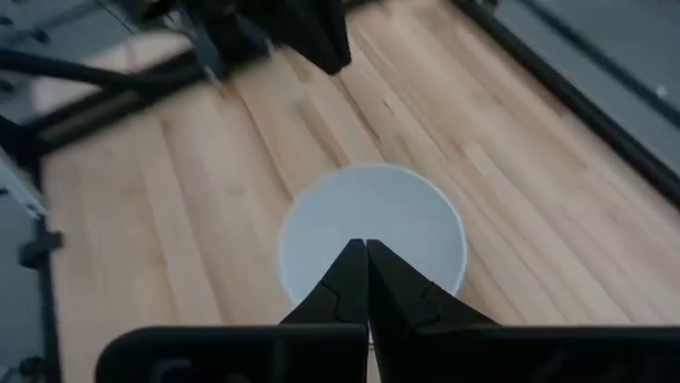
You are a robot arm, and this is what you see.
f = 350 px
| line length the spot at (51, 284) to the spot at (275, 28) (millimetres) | 477 |
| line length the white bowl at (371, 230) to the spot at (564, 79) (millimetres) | 391 |
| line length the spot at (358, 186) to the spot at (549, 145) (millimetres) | 306 |
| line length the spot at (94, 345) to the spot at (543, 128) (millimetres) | 646 |
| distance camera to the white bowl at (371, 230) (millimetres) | 320 |
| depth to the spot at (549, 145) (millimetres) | 459 |
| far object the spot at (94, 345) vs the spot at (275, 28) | spot at (94, 345) |
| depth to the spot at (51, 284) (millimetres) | 460 |
